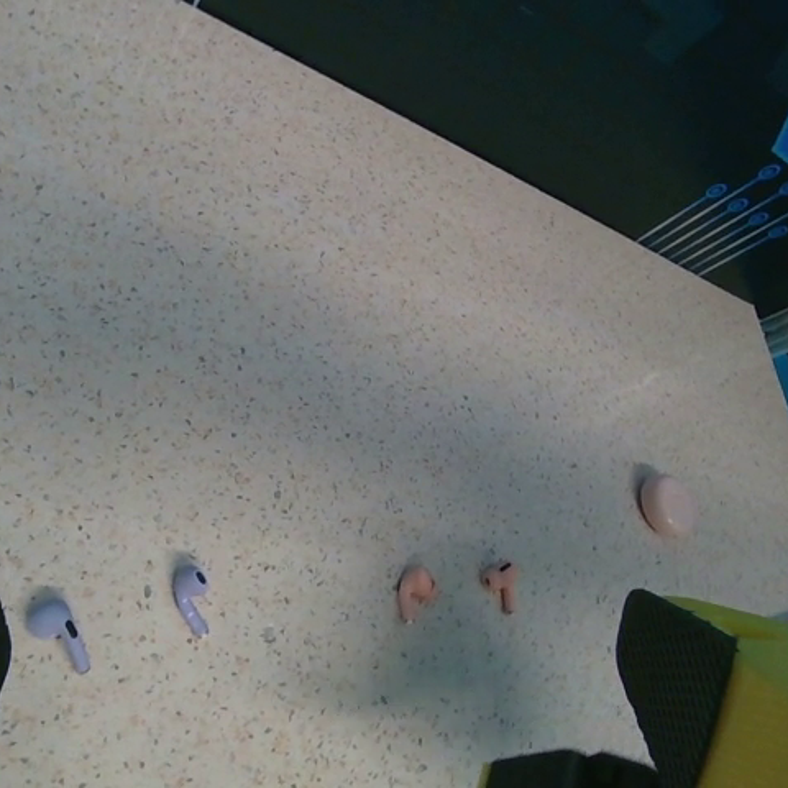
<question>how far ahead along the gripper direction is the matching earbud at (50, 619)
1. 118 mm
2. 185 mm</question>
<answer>1</answer>
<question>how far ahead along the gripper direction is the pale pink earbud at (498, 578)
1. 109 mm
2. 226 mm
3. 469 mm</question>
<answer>2</answer>
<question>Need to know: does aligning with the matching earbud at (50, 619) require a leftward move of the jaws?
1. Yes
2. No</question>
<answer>1</answer>
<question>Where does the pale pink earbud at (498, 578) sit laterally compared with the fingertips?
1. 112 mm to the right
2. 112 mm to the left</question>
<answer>1</answer>
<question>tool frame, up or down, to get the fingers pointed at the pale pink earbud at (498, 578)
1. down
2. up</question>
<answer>1</answer>
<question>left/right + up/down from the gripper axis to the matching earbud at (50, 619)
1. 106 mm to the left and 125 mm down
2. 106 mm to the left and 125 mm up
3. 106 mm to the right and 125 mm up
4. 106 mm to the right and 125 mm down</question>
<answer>1</answer>
